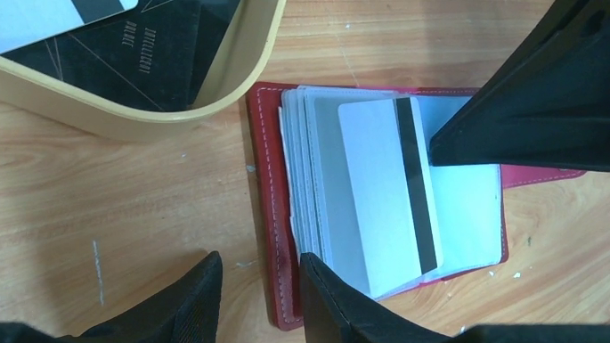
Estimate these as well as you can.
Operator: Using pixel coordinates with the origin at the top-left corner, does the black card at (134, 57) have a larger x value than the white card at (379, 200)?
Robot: No.
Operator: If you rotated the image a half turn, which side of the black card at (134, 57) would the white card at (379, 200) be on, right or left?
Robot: Left.
